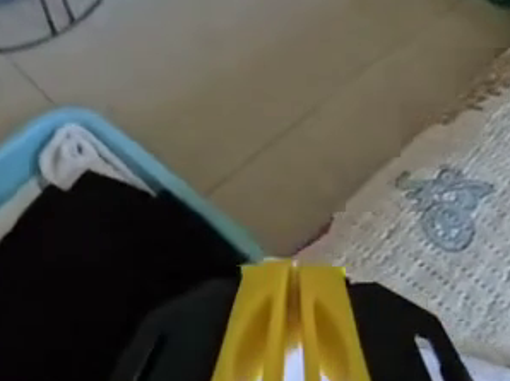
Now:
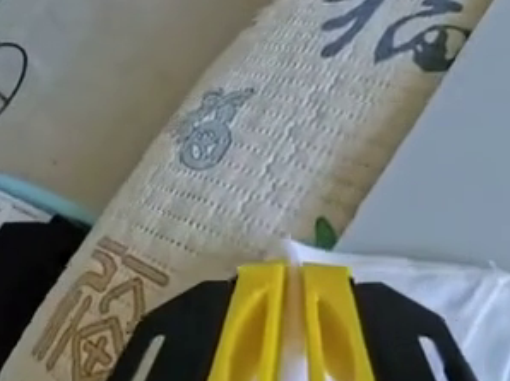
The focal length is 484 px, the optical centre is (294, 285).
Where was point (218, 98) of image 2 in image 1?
[457, 179]
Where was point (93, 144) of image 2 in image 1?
[157, 103]
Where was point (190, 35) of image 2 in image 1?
[284, 32]
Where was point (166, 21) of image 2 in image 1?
[263, 9]
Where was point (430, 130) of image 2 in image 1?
out of view
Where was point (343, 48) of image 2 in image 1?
out of view
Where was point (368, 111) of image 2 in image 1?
out of view
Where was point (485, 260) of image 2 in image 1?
out of view
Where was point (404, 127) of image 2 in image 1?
out of view
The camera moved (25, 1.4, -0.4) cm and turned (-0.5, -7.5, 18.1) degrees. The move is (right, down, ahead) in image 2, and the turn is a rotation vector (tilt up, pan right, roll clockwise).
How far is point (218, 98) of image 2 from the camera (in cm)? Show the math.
Same point in image 1: (457, 179)
Lens distortion: too large to triangulate
Depth by eye ≈ 43.7 cm
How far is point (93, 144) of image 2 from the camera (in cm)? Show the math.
Same point in image 1: (157, 103)
Lens distortion: too large to triangulate
Depth by eye ≈ 140.7 cm
